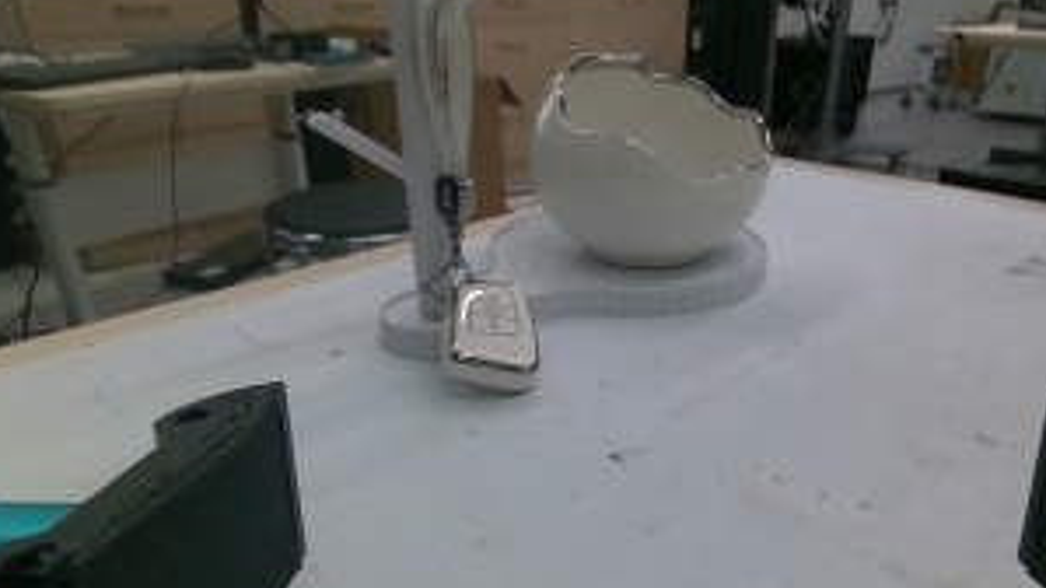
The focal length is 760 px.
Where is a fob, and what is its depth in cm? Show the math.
Pixel: (488, 316)
Opposite edges: (446, 336), (533, 336)
Apparent span = 533 - 446 = 87 px
Physical span ≈ 3.8 cm
Depth = focal length * physical span / apparent span = 760 * 3.8 / 87 = 33.2 cm
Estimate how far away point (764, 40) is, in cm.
258.2
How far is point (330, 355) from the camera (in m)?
0.359
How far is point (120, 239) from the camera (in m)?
1.717
